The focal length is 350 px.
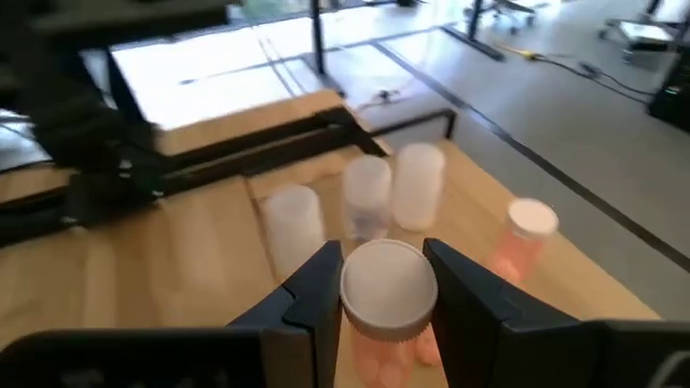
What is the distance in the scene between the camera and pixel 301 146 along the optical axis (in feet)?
1.890

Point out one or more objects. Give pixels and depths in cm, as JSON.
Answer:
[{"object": "white cap", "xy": [388, 282], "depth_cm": 9.0}]

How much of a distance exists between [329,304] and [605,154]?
2.286 metres

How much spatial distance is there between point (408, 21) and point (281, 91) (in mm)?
1704

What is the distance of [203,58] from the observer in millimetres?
2857

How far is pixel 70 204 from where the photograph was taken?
0.456m

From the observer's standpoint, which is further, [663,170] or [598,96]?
[598,96]

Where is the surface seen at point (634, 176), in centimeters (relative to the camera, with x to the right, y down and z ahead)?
(142.8, -9.1, 175.1)

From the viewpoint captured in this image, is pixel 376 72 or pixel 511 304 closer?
pixel 511 304

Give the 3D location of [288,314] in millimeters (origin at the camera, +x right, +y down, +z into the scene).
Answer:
(-11, 21, 62)

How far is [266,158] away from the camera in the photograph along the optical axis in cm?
55.9

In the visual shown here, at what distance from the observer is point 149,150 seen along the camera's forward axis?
0.521m

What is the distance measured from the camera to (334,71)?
2.646 m

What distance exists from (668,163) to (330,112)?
81.88 inches

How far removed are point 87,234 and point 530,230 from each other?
1.734 ft

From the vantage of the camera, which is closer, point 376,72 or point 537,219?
point 537,219

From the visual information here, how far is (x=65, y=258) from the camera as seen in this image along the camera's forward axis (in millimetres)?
434

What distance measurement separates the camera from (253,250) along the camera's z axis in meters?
0.439
